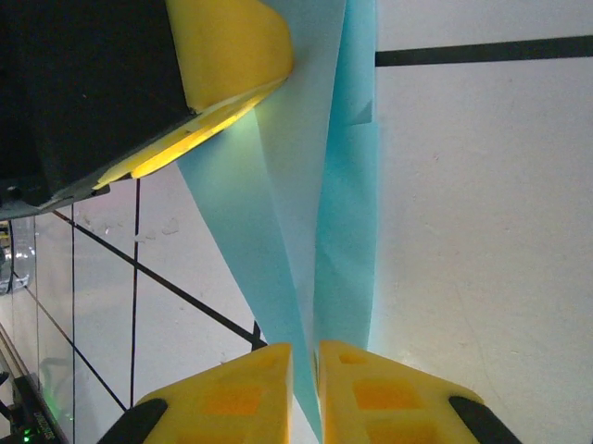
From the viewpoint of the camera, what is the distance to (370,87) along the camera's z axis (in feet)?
0.326

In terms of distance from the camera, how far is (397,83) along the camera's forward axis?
0.095m

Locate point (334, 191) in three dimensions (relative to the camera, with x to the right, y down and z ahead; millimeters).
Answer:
(11, -10, 110)

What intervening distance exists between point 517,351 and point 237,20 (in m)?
0.100

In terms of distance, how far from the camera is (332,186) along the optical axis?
11.0cm

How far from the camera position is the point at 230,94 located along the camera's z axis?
0.085 metres

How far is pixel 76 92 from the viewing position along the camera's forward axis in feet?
0.247

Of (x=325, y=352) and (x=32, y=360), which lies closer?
(x=325, y=352)

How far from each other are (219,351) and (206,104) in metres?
0.112

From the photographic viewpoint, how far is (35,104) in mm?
74

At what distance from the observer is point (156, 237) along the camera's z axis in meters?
0.186

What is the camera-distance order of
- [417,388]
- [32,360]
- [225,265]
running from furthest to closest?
[32,360] > [225,265] > [417,388]

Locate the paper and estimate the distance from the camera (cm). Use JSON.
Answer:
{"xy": [320, 176], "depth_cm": 11.2}

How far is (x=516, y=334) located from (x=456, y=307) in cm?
1.4

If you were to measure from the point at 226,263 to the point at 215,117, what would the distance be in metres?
0.067

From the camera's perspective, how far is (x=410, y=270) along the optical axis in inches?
3.80

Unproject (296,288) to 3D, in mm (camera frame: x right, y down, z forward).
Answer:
(0, 21, 125)

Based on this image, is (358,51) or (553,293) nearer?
(553,293)
